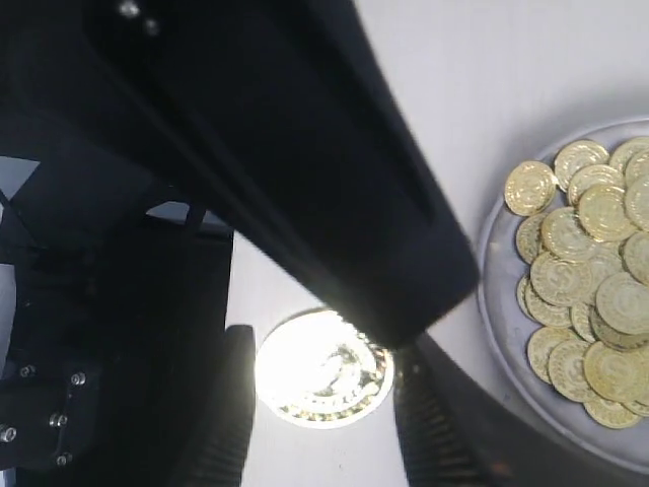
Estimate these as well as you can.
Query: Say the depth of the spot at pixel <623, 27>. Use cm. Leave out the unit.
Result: 32.1
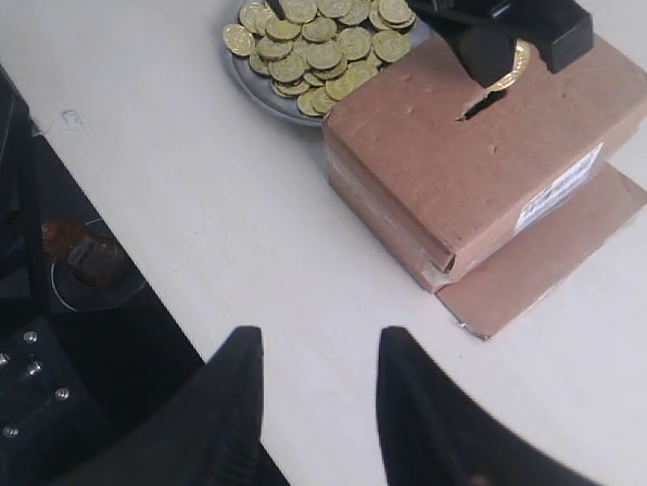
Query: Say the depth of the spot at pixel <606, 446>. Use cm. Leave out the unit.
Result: 38.4
